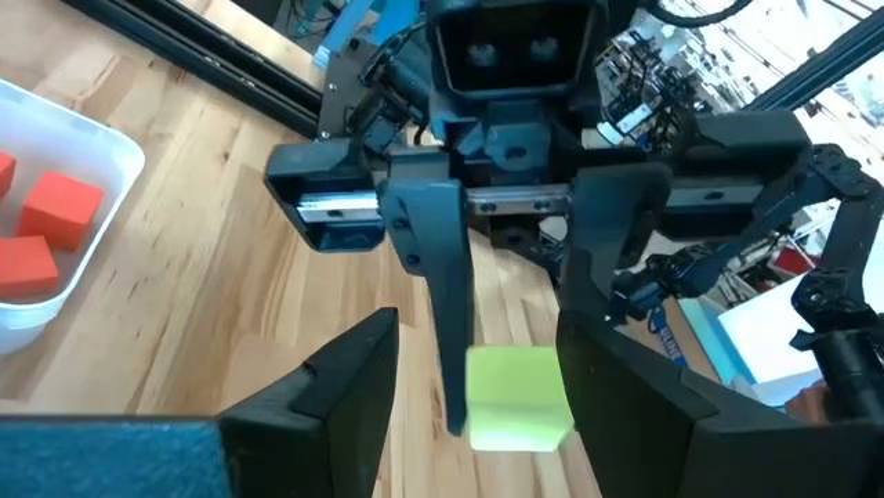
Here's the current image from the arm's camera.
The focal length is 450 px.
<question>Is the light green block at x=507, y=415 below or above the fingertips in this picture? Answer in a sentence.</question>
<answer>In the picture, the light green block at x=507, y=415 is below the fingertips.</answer>
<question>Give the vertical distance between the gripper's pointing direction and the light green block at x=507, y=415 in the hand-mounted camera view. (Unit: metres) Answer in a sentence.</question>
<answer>You need 0.032 m down.</answer>
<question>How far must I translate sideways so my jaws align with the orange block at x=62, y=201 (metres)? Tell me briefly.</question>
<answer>Just about 0.234 m left.</answer>
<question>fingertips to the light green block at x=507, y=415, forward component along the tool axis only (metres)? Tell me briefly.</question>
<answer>Around 0.008 m to go.</answer>
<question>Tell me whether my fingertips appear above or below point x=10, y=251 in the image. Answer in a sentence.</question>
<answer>In the image, the fingertips are below point x=10, y=251.</answer>
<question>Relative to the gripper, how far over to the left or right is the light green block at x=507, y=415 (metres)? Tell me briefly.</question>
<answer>Should be 0.008 m right.</answer>
